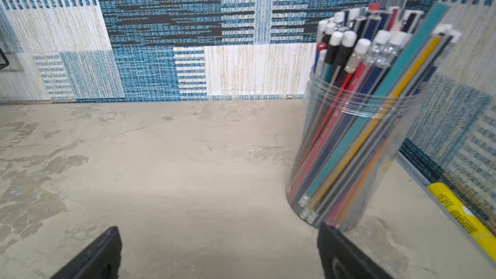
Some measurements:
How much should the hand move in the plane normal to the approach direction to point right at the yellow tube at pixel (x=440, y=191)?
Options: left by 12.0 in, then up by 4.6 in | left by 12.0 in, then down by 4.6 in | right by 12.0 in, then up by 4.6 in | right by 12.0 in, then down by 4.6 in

right by 12.0 in, then down by 4.6 in

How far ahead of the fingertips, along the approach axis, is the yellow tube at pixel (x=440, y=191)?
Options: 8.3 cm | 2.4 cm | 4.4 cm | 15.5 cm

15.5 cm

